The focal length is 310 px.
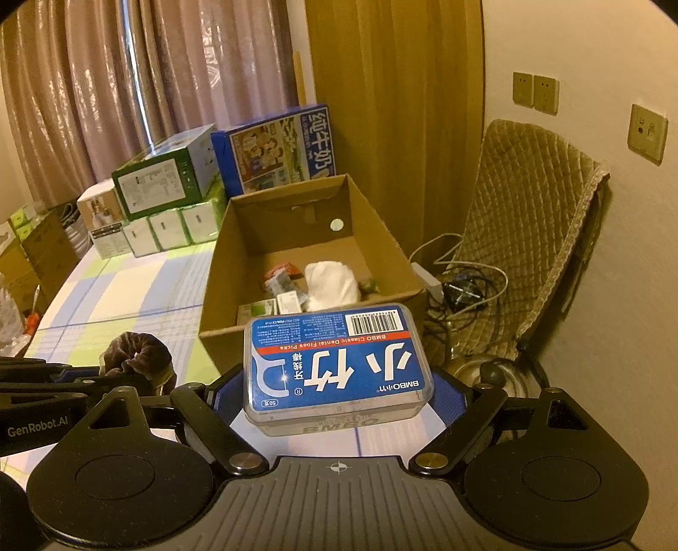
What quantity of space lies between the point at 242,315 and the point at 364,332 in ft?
1.064

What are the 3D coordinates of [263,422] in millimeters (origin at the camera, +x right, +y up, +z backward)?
(-28, -48, -111)

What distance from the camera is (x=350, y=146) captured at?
81.8 centimetres

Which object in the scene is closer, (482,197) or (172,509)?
(172,509)

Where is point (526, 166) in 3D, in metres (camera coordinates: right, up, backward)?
(0.453, 0.305, -0.621)

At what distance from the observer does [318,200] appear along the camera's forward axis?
554 mm

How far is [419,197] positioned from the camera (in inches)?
37.67

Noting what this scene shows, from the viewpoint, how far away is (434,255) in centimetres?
108.1

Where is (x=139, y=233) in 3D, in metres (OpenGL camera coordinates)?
(-0.470, 0.141, -0.636)

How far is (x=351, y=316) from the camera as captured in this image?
5.59 inches

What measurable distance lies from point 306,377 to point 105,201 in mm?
776

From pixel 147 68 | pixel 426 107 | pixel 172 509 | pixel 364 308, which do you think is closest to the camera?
pixel 172 509

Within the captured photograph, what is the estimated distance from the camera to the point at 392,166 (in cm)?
87.7

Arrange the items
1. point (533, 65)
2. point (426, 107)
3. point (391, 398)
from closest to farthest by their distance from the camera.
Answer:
1. point (391, 398)
2. point (533, 65)
3. point (426, 107)

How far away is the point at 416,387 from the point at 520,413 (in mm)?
48

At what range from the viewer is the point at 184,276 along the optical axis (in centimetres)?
58.9

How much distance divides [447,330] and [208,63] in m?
1.575

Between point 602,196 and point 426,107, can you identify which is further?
point 426,107

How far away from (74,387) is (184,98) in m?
1.678

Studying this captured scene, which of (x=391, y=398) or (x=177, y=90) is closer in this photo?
(x=391, y=398)

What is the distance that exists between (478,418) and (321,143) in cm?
78.0

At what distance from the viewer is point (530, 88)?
0.560 meters

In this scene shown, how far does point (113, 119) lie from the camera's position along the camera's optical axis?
1.203 meters
